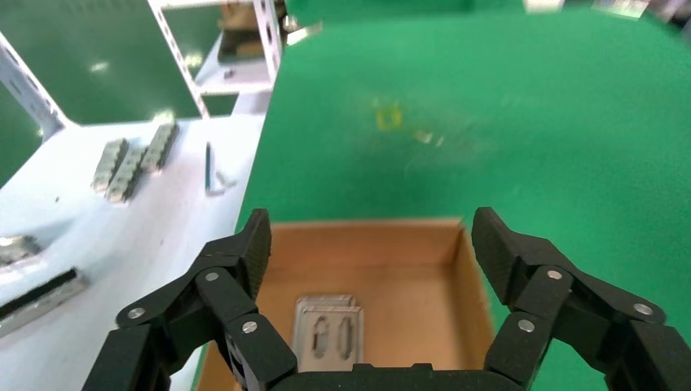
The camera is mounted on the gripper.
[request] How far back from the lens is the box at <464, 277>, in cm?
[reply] 27.1 cm
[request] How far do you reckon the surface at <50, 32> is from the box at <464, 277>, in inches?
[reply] 103.8 in
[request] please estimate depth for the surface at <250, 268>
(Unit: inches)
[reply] 5.1 in
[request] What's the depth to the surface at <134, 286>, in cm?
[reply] 44.3 cm
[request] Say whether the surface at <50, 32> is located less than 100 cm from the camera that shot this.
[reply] No
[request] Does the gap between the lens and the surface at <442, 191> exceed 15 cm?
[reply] Yes
